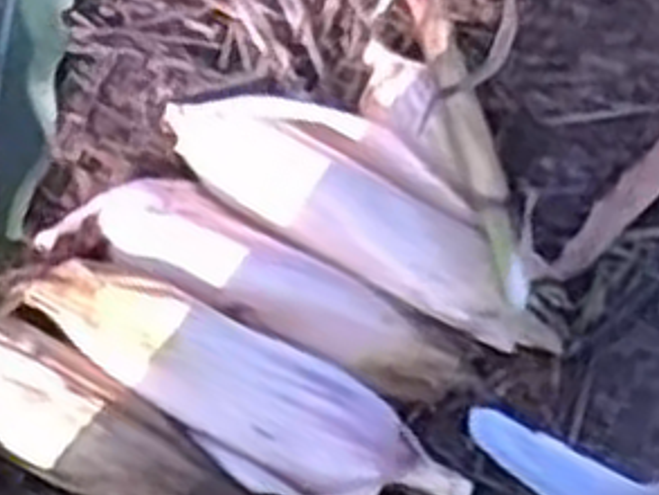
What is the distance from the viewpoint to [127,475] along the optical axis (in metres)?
0.840

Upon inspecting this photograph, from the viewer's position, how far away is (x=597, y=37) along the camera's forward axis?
101.5cm

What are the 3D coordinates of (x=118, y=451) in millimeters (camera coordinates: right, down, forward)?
(-111, 107, 842)

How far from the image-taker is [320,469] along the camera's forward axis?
0.845 meters

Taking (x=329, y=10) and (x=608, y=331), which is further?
(x=329, y=10)

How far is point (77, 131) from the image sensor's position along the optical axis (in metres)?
0.957

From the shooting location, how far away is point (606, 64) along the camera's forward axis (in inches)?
39.60

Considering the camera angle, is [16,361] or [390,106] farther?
[390,106]

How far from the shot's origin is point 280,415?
0.845 metres

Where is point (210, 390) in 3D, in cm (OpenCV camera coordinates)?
(-6.3, 7.5, 84.7)

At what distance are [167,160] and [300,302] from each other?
0.139 m

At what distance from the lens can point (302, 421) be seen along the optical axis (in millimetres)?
847

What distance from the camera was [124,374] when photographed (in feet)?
2.787

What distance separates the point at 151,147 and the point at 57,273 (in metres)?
0.129

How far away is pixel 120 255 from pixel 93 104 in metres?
0.123

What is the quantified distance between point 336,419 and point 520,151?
0.238 m

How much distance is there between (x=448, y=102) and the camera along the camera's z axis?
3.013 ft

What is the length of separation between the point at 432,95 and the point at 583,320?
0.154 m

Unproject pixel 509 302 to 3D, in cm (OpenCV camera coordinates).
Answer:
(9.7, 2.9, 87.6)

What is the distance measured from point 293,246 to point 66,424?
15.8 centimetres
